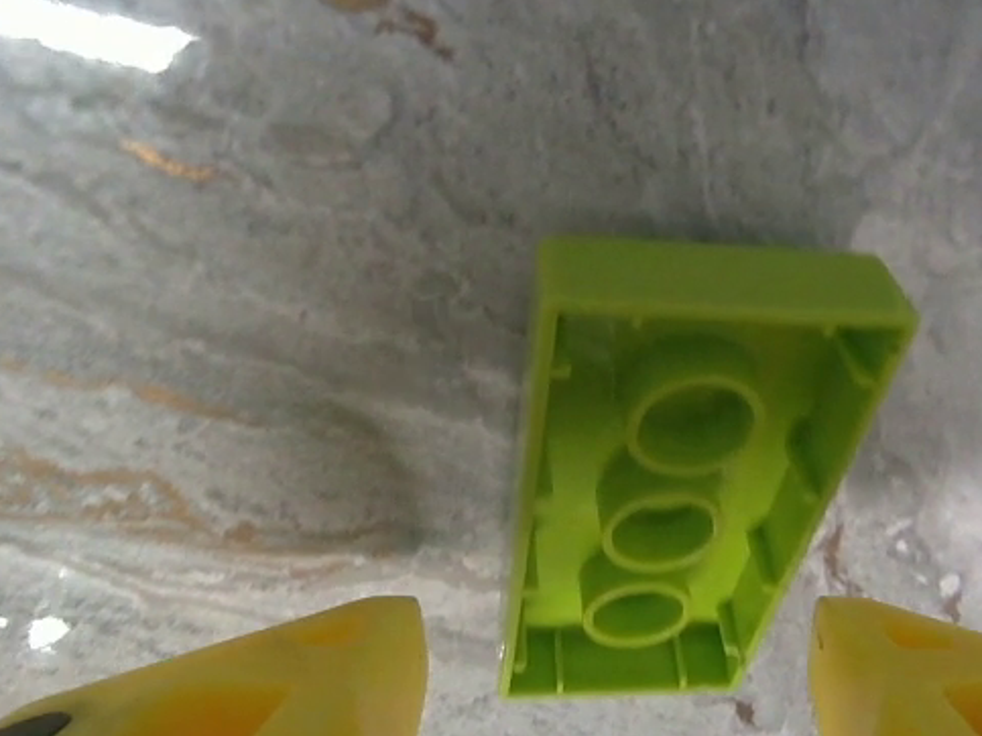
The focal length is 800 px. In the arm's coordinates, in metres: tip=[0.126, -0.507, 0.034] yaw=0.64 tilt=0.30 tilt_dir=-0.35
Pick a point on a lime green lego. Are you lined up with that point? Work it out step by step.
Lime green lego: pixel (688, 470)
Where the gripper would land: (613, 619)
Error right in the picture ~ 0.007 m
Error up in the picture ~ 0.027 m
Picture right, in the arm's axes = (cos(yaw), sin(yaw)) = (cos(0.64), sin(0.64)) = (0.802, 0.597)
Picture up, in the arm's axes = (-sin(yaw), cos(yaw)) = (-0.597, 0.802)
Move = error right * picture right + error up * picture up = 0.007 * (0.802, 0.597) + 0.027 * (-0.597, 0.802) = (-0.011, 0.026) m
Target = tip + move = (0.126, -0.507) + (-0.011, 0.026) = (0.115, -0.481) m
Length of the move = sqrt((-0.011)**2 + 0.026**2) = 0.028 m
Lined up (within 0.02 m)? 0.028 >= 0.02, so no
